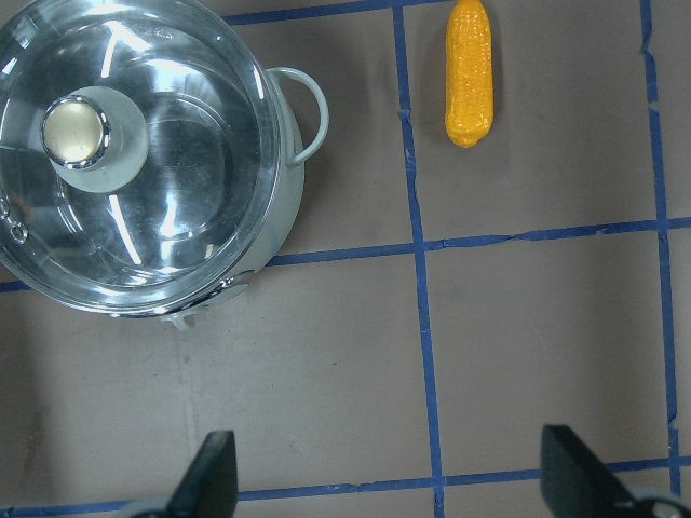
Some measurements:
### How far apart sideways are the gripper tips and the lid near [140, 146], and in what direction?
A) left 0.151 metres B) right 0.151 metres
A

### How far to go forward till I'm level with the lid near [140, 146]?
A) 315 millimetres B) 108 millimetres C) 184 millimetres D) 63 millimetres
C

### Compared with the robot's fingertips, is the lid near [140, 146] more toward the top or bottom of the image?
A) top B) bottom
A

